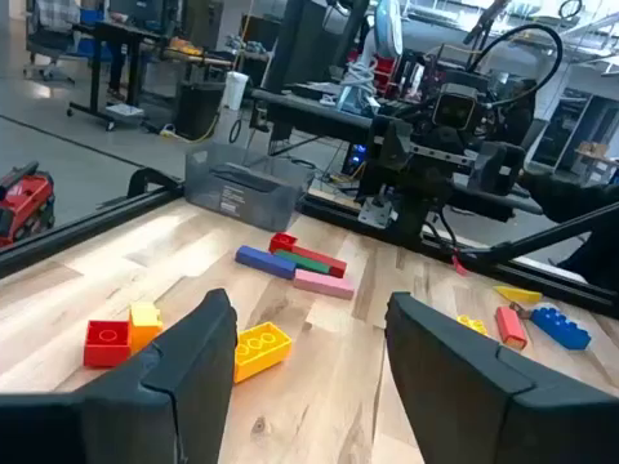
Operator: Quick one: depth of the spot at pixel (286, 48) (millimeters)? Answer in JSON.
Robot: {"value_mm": 1140}
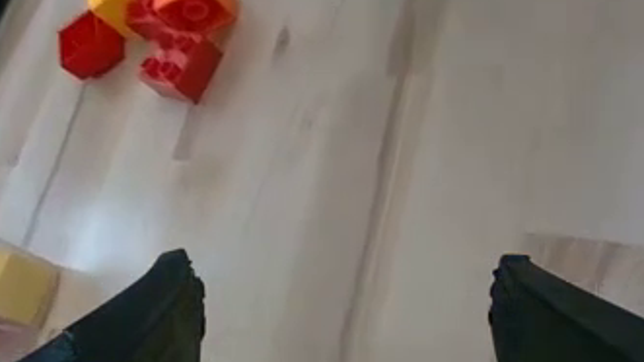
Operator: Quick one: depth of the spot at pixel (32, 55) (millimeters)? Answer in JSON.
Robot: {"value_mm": 429}
